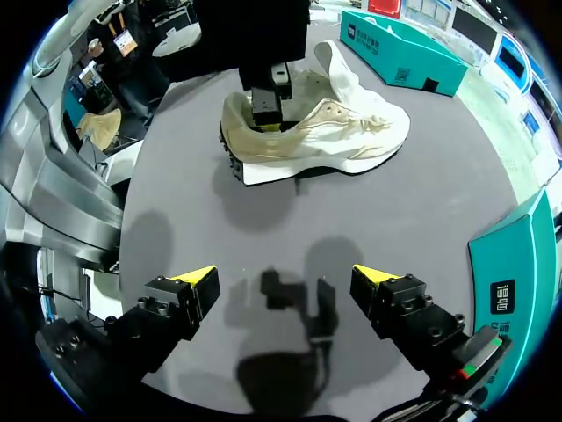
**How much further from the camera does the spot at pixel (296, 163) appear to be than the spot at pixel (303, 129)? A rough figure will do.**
5 cm.

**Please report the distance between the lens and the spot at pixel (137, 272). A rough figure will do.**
22 cm.

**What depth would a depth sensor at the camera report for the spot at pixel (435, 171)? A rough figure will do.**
25 cm.

